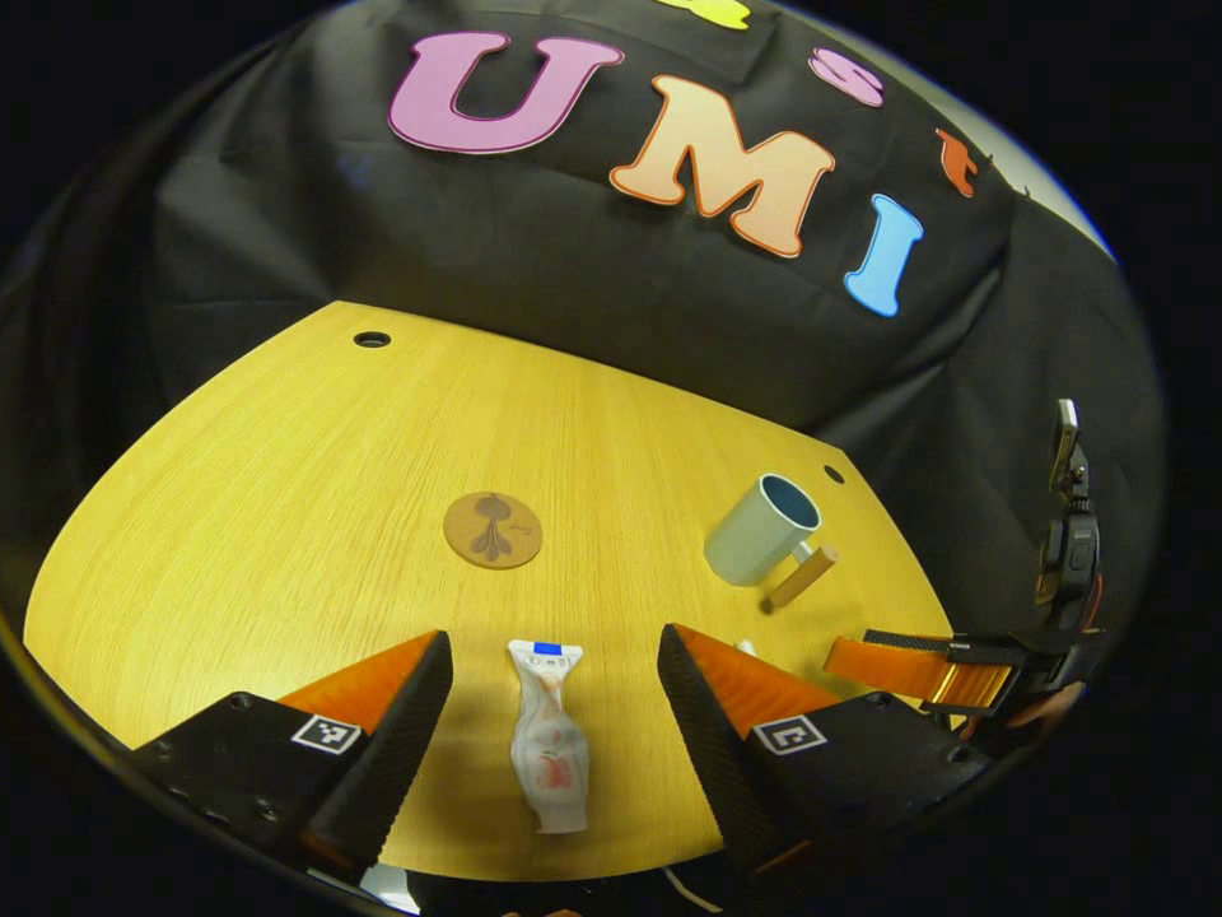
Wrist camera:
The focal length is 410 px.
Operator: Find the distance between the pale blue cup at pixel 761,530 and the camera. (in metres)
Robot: 0.310 m
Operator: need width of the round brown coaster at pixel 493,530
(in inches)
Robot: 3.1 in
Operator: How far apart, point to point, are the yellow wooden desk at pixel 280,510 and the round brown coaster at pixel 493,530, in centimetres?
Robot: 17.6 cm
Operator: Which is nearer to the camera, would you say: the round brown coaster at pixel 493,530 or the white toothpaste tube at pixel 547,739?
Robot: The white toothpaste tube
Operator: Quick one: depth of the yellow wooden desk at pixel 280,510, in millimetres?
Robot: 265 mm
